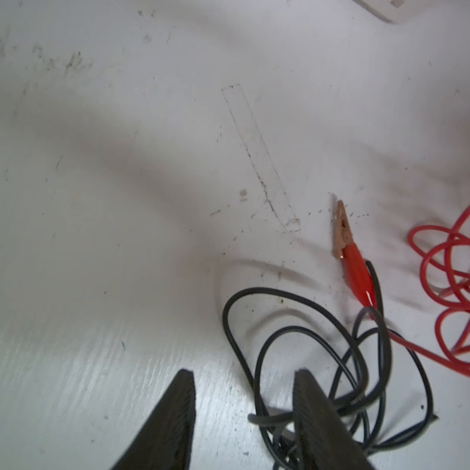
Query: Give the along-axis distance from the fingertip plane to the copper alligator clip near (343, 237). Use metres. Answer in JSON.
Result: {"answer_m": 0.084}
Query: Relative to the TCP, is the copper alligator clip near (343, 237) off to the right? Answer in JSON.
Result: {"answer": true}
Query: Vertically, in the tool's frame, how far is it from the tool tip's line to the copper alligator clip near (343, 237)? Use metres. Answer in JSON. Use signs: + is down.
Result: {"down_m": -0.014}
